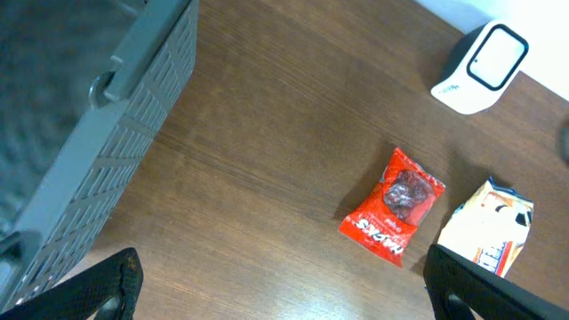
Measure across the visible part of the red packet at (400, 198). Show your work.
Actual size ≈ 15.8 cm
Opposite edges: (368, 249), (420, 167)
Size in the image = √((420 - 368)² + (249 - 167)²) = 97 px
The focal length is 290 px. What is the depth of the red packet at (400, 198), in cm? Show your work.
Depth = focal length × actual size / size in the image = 290 × 15.8 / 97 = 47.2 cm
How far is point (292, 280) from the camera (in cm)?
44.8
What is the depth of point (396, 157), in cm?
48.2
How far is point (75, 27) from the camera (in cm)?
37.2
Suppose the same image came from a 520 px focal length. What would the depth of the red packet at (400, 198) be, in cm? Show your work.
Depth = focal length × actual size / size in the image = 520 × 15.8 / 97 = 84.7 cm
